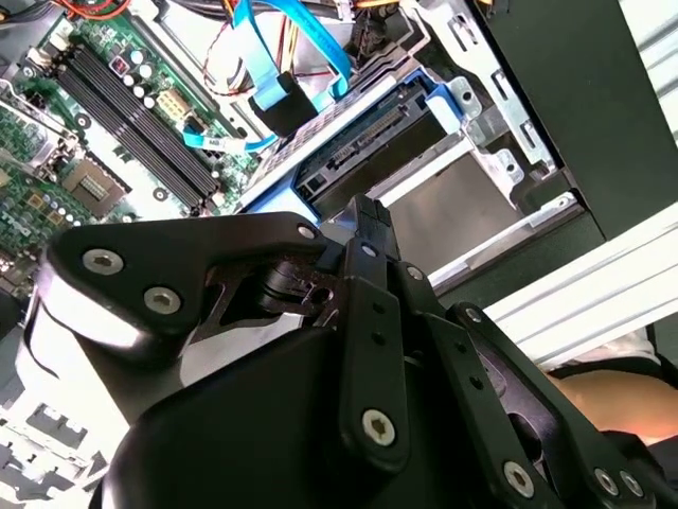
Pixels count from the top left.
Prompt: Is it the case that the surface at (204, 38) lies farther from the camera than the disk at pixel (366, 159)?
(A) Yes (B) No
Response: (A) Yes

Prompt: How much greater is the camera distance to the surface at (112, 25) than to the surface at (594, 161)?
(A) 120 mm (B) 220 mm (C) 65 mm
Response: (A) 120 mm

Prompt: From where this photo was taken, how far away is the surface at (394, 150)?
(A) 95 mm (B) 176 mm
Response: (B) 176 mm

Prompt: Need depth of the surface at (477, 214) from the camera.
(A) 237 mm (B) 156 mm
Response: (A) 237 mm

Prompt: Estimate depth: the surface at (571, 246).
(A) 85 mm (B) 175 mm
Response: (B) 175 mm

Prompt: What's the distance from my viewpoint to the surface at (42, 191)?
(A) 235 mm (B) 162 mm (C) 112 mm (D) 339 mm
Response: (D) 339 mm

